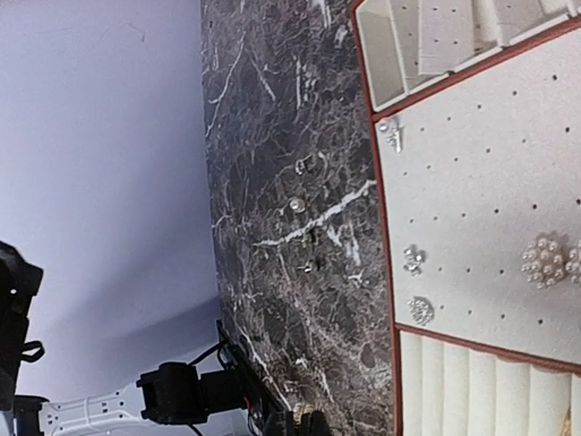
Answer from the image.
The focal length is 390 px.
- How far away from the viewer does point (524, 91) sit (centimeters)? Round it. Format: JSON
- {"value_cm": 9}
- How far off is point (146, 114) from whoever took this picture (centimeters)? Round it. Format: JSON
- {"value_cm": 69}
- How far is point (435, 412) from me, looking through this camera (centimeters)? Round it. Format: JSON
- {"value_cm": 14}
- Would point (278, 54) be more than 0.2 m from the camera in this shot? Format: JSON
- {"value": true}
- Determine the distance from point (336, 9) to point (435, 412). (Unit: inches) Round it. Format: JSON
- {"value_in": 9}
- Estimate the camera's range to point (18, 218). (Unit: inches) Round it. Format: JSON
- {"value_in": 24}
